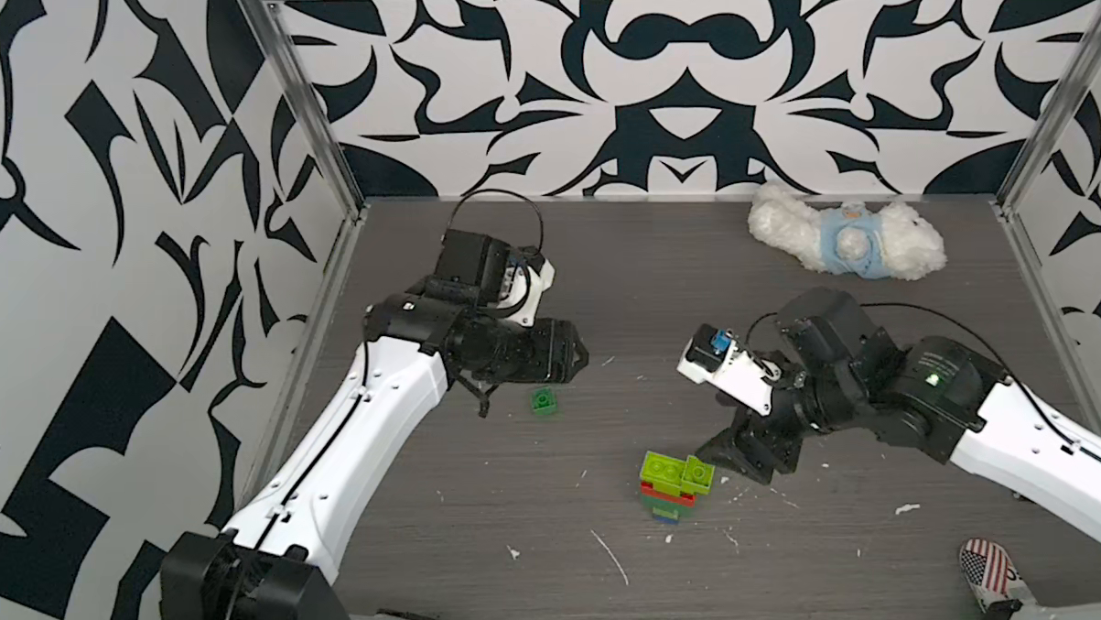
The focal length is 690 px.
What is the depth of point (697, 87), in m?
1.105
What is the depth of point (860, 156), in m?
1.210
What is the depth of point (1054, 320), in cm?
113.6
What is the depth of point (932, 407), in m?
0.492
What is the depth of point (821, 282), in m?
1.110
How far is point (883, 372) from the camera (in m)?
0.556
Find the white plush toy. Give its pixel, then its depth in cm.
(850, 239), 101.4 cm
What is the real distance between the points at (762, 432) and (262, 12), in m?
0.878
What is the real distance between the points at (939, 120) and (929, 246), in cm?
24.4
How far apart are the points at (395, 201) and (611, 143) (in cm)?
40.9
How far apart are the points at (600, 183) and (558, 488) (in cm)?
56.0
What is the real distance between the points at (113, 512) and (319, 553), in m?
0.464
